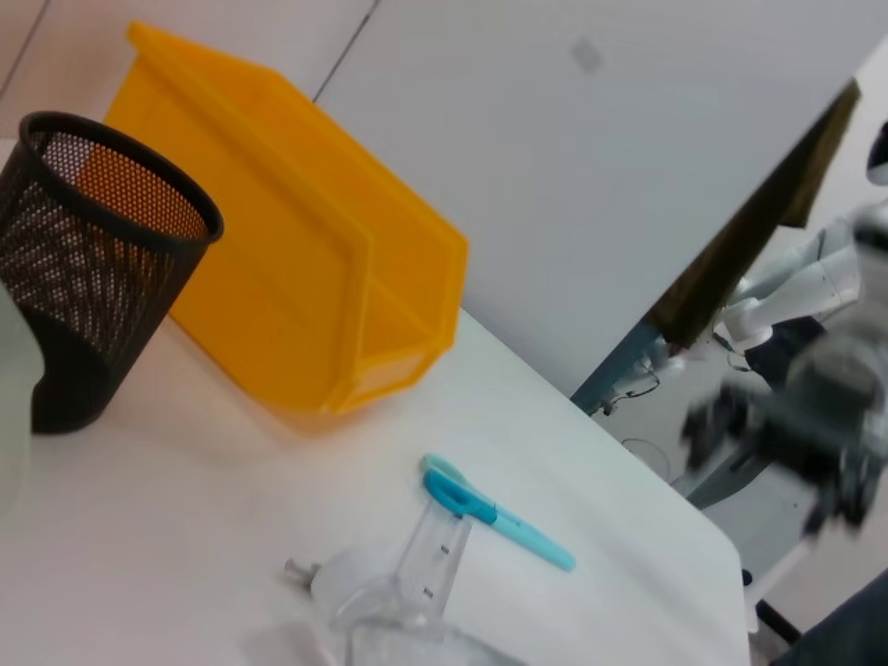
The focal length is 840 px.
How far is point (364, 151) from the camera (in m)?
0.56
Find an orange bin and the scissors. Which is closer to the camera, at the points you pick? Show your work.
Orange bin: pixel (322, 301), depth ~ 43.4 cm
Scissors: pixel (446, 482), depth ~ 51.7 cm
Comparison: 43.4 < 51.7
Closer to the camera: orange bin
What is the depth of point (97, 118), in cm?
58.8
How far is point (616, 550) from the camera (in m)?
0.62
